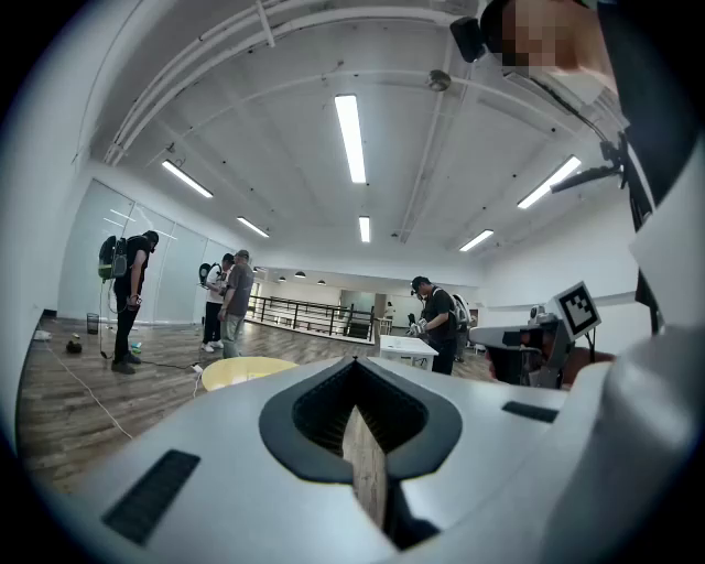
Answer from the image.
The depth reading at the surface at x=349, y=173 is 10.1 ft.
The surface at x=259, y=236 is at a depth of 19.1 ft.
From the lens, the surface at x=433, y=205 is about 11.5 ft away.
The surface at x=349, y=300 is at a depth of 20.1 ft.
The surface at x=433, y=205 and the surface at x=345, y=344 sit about 14.1 ft from each other.
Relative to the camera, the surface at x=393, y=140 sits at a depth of 7.1 ft.
